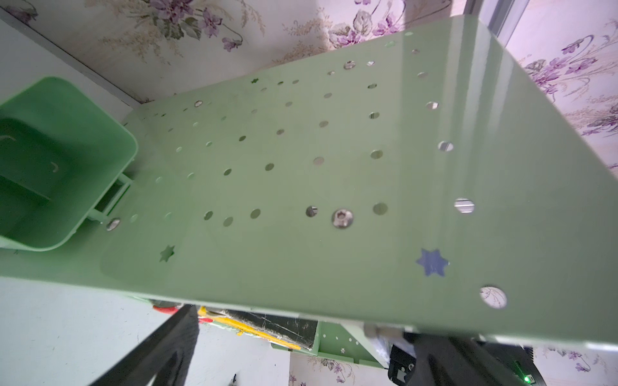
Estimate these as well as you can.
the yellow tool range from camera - 7.3 inches.
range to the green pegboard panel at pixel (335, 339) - 19.7 inches.
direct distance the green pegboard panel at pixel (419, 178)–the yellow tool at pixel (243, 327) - 7.1 inches.
